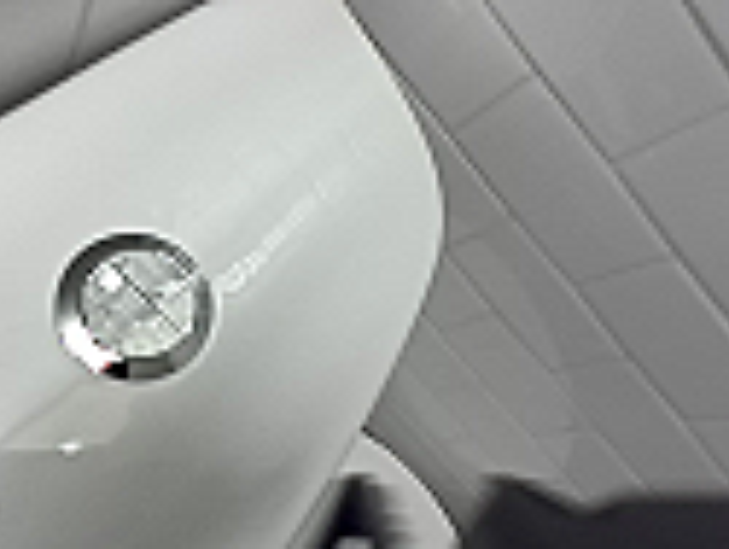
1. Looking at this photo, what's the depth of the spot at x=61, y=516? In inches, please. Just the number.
6.6
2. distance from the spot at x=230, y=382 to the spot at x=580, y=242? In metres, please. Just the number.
0.286
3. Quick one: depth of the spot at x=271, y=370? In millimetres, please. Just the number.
226
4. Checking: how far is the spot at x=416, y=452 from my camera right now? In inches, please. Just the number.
27.9
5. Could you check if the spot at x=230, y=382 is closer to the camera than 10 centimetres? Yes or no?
no
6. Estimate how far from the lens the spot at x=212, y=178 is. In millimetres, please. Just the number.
239
